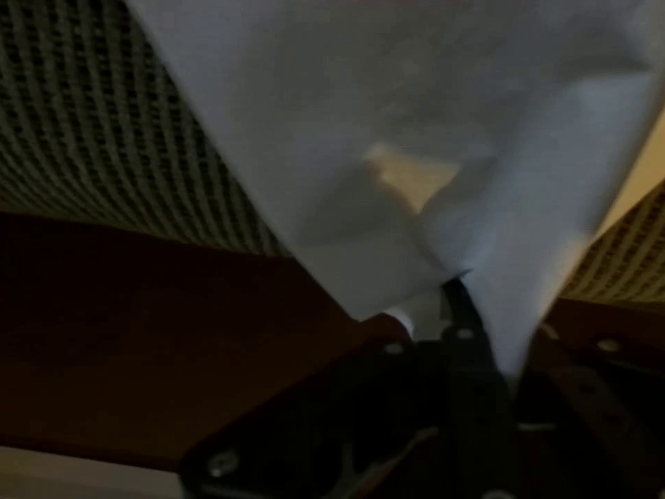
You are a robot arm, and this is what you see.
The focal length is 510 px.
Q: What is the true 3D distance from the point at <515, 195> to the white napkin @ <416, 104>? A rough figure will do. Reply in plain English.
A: Roughly 0.03 m.
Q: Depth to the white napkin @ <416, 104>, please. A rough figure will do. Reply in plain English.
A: Close to 0.12 m.
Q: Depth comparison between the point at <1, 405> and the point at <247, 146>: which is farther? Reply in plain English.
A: That's the point at <1, 405>.
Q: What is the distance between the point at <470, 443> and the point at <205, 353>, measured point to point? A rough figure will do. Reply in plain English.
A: ~0.37 m
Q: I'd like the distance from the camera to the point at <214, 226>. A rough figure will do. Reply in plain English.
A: I'd estimate 0.17 m.
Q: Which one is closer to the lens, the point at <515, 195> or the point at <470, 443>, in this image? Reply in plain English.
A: Going with the point at <470, 443>.
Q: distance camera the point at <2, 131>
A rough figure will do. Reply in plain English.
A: 0.14 m from the camera.
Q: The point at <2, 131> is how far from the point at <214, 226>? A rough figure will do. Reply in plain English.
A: It's about 0.06 m.
